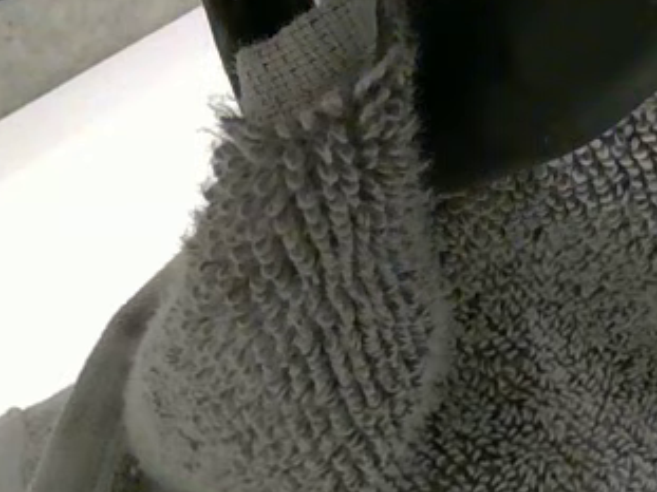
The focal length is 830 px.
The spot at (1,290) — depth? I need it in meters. 0.470 meters
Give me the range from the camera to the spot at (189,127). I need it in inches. 23.5 inches
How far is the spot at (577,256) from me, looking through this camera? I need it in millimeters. 142 millimeters
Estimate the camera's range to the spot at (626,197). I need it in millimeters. 139 millimeters
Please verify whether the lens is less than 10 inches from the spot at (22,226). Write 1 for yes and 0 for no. 0
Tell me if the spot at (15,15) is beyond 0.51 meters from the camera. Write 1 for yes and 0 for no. 1
